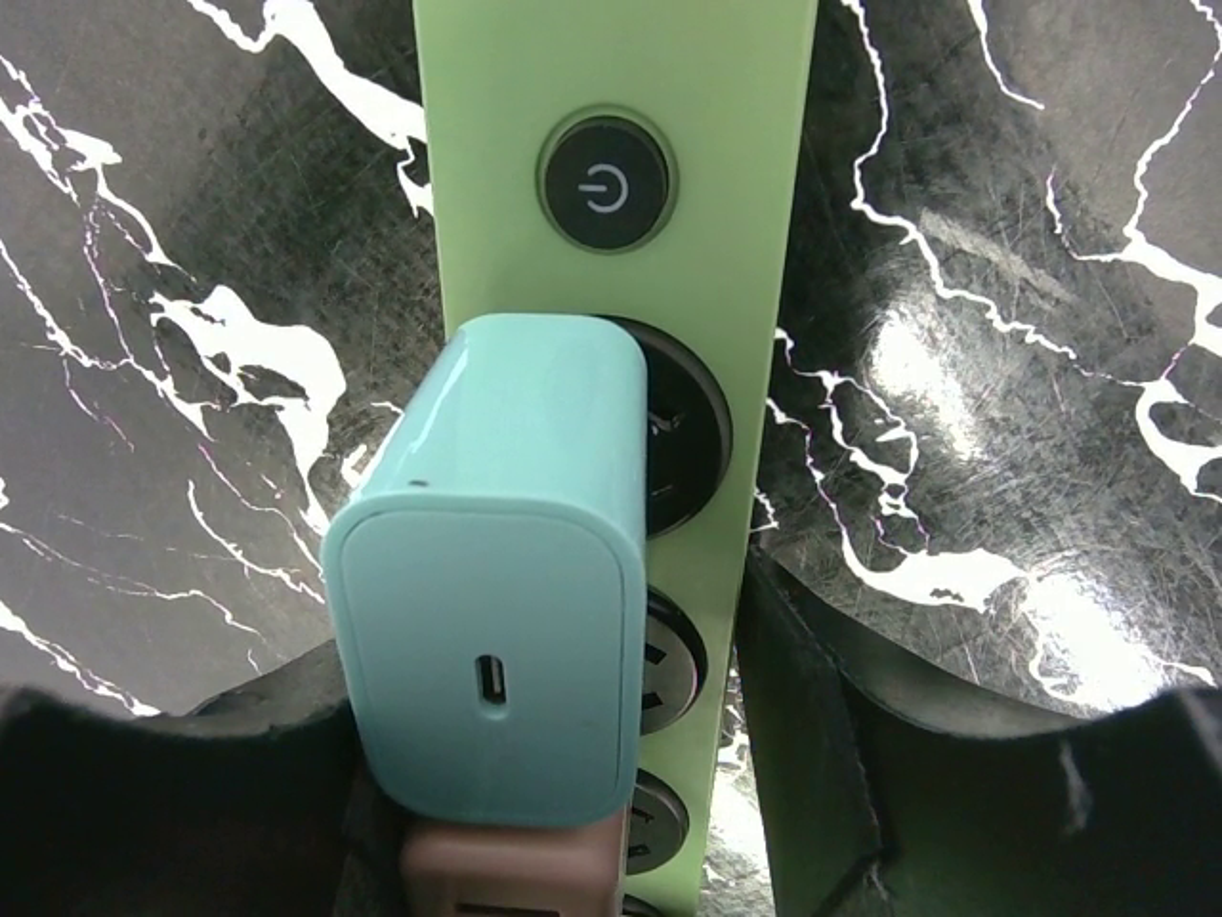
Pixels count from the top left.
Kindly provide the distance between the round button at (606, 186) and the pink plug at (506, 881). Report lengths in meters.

It's about 0.075 m.

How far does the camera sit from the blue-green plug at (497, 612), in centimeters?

The camera is 7.0 cm from the blue-green plug at (497, 612).

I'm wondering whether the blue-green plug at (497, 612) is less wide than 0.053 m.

Yes

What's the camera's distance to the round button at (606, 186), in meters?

The camera is 0.090 m from the round button at (606, 186).

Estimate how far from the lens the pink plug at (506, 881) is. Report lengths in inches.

About 2.5 in from the camera.

